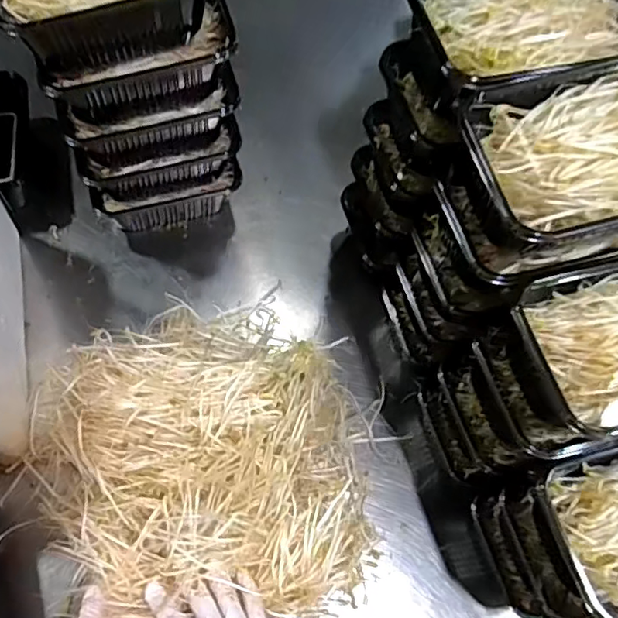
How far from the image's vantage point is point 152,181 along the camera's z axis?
650 millimetres

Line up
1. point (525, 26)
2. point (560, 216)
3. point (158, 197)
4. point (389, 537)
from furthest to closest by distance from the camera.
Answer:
point (158, 197) > point (389, 537) > point (525, 26) > point (560, 216)

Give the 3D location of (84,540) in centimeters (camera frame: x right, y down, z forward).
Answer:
(-22.1, 22.8, 50.8)

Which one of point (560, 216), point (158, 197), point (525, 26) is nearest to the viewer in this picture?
point (560, 216)

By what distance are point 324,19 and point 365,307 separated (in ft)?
1.832

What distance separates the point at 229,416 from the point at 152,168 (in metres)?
0.292

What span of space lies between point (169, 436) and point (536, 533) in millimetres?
332

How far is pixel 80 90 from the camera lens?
0.520m

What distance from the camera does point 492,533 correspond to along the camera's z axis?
1.826 feet

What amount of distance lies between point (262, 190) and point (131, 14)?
1.028 ft

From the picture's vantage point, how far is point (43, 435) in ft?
1.825

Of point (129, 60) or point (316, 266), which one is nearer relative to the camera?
point (129, 60)

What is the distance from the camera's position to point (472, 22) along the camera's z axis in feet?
1.621

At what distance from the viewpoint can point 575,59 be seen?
0.487m

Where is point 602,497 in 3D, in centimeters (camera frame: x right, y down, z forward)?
(22.0, 14.6, 45.6)

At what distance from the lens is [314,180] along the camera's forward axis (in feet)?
2.632

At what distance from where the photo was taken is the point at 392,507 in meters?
0.609

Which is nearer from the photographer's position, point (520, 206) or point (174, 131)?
point (520, 206)

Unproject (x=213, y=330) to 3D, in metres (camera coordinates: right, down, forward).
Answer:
(-0.114, 0.026, 0.658)

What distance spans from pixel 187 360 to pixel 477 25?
1.226ft

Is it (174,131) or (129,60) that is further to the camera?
(174,131)

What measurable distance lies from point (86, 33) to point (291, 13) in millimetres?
620

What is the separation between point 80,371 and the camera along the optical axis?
0.560 metres
